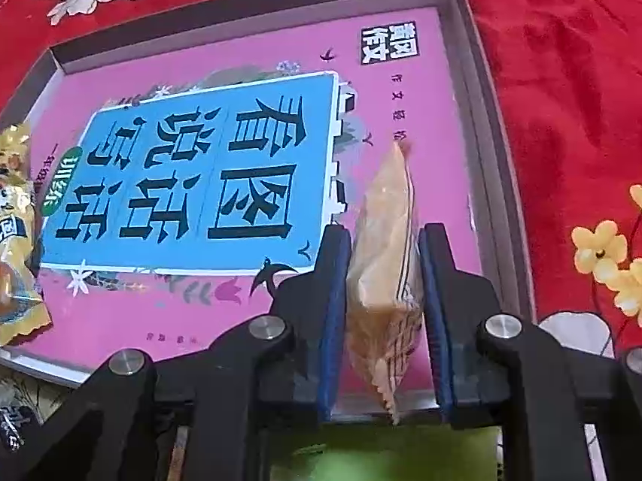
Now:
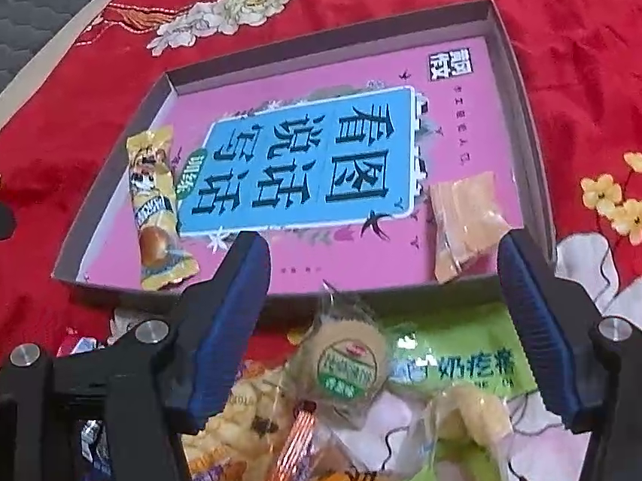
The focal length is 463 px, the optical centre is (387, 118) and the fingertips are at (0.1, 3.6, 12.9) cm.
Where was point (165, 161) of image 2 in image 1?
[21, 169]
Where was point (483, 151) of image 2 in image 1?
[428, 173]
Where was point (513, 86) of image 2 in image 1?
[474, 77]
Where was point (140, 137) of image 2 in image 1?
[0, 138]
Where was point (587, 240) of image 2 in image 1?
[580, 322]
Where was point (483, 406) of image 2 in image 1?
out of view
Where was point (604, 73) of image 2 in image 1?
[600, 65]
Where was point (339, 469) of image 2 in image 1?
out of view
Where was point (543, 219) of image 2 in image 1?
[517, 286]
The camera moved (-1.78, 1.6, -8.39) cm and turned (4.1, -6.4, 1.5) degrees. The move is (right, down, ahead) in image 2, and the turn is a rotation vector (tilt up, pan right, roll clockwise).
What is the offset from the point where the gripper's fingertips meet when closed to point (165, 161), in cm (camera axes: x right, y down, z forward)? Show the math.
Match in image 1: (21, 169)
Lens distortion: too large to triangulate
Depth by eye ≈ 28.7 cm
Right of the camera ≈ -15.0 cm
Down from the camera ≈ 2.9 cm
Offset = (right, down, depth) − fingertips = (-15.0, 2.9, 28.7) − (0.1, 3.6, 12.9) = (-15.1, -0.7, 15.8) cm
Would closing now pinch that exact spot? no
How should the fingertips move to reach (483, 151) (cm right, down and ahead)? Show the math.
Match in image 1: (428, 173)
Lens distortion: small
Corrected for the turn = (428, 173) rotated by (-4.1, 6.4, -1.5) degrees = (484, 206)
Disparity in y = 206 − 151 = 55 px
Pixels from centre = 206 − 118 = 88 px
Depth = (focal length × move down − pixels from centre × move ahead) / disparity = (463 × 1.6 − 88 × (-8.39)) / 55 = (740.8 − (-738.32)) / 55 = 1479.12 / 55 = 26.9 cm
Right of the camera = (x − centre x) × depth / focal length = (483 − 387) × 26.9 / 463 = 5.6 cm
Down from the camera = (y − centre y) × depth / focal length = (151 − 118) × 26.9 / 463 = 1.9 cm
Offset = (right, down, depth) − fingertips = (5.6, 1.9, 26.9) − (0.1, 3.6, 12.9) = (5.5, -1.7, 14.0) cm
Would closing now pinch that exact spot? no
